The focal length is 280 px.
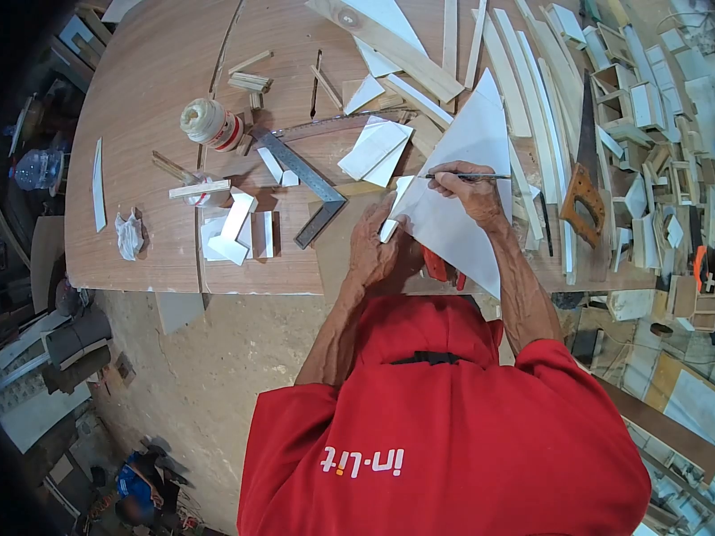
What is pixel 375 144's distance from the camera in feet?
1.49

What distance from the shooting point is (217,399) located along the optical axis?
4.820 ft

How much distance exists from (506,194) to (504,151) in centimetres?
8.6

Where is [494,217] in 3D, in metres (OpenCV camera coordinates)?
(0.192, -0.073, 0.351)

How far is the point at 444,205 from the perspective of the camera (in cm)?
42.1

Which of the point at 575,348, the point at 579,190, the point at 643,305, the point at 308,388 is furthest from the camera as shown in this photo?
the point at 575,348

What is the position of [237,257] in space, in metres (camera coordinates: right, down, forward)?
(-0.220, -0.021, 0.468)

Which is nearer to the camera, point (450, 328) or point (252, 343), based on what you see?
point (450, 328)

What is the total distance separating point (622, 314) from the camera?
483 mm

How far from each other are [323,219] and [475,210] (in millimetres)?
252

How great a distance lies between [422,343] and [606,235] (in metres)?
0.48

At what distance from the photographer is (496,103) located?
16.38 inches

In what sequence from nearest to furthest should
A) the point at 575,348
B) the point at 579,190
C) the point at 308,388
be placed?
1. the point at 308,388
2. the point at 579,190
3. the point at 575,348

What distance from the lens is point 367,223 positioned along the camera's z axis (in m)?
0.40

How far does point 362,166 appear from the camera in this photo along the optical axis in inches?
17.93

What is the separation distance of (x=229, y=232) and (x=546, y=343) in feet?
1.78

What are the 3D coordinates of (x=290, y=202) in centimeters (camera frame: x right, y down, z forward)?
(-12.9, -12.3, 50.1)

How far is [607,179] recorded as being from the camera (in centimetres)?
41.2

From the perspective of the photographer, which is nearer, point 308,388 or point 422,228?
point 308,388

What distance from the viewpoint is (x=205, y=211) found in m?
0.52

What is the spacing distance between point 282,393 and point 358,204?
13.02 inches

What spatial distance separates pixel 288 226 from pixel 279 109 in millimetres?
243

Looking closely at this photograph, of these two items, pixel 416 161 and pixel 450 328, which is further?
pixel 416 161
